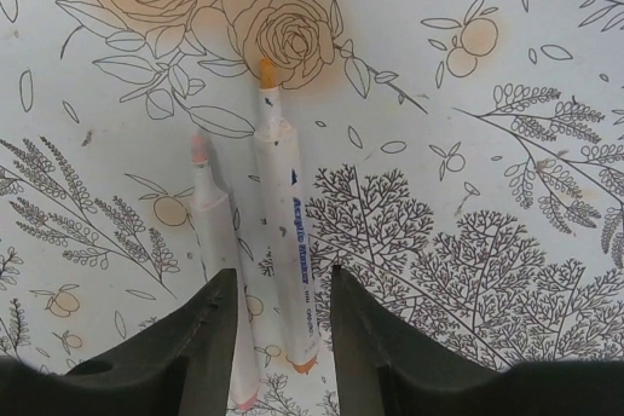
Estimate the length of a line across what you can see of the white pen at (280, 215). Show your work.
Actual size ≈ 1.2 cm
Opposite edges: (266, 217), (304, 213)
Apparent size = √((304 − 266)² + (217 − 213)²) = 38 px
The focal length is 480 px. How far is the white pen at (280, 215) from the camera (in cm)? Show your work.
Distance from the camera = focal length × actual size ÷ apparent size = 480 × 1.2 ÷ 38 = 15.2 cm
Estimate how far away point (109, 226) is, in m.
0.162
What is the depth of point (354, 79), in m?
0.134
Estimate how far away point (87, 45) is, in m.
0.133
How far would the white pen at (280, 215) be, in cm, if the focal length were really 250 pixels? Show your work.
Distance from the camera = focal length × actual size ÷ apparent size = 250 × 1.2 ÷ 38 = 7.9 cm
